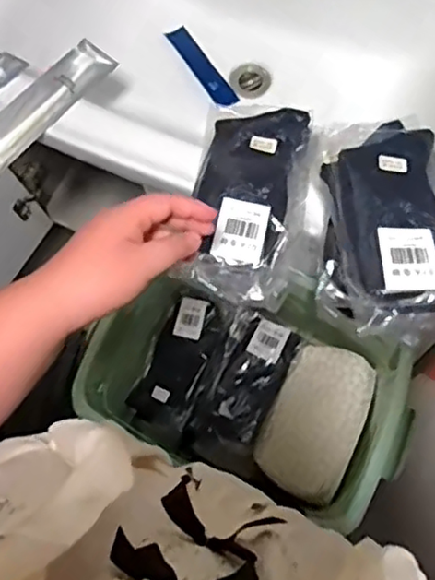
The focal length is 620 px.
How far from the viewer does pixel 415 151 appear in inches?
22.13

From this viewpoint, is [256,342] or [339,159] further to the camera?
[256,342]

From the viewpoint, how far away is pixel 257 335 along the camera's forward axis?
0.892 meters

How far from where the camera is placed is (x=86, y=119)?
757 mm

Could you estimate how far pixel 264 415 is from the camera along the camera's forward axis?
859 mm

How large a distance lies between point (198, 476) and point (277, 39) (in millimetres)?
675

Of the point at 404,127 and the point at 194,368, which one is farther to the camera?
the point at 194,368

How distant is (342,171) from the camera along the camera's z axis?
563mm

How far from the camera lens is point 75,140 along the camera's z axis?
2.384ft

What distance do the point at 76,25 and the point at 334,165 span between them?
0.474 metres

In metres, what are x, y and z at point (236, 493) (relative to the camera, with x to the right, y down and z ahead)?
(0.011, 0.112, 0.370)

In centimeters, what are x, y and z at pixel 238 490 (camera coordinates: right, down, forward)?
(1.2, 11.1, 37.3)

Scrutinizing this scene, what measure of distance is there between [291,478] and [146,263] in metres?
0.513

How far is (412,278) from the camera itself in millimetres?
498

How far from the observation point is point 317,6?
2.712 feet

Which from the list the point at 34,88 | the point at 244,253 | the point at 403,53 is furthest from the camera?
the point at 403,53

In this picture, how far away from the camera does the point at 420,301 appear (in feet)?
1.640

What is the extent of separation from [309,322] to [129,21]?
499mm

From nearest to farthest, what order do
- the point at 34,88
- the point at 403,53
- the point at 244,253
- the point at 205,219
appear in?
1. the point at 205,219
2. the point at 244,253
3. the point at 34,88
4. the point at 403,53

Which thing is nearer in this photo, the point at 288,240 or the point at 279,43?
the point at 288,240

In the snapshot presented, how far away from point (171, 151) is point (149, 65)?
0.152 metres

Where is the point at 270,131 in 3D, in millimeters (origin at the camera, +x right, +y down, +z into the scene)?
(53, -158, 601)

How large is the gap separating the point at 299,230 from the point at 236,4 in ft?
1.417
